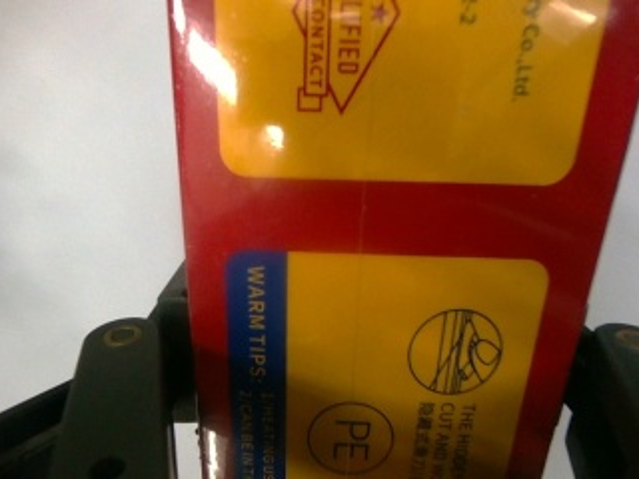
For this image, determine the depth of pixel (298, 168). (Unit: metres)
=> ~0.061 metres
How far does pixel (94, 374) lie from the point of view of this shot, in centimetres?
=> ~6.2 centimetres
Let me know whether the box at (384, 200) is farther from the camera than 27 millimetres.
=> yes
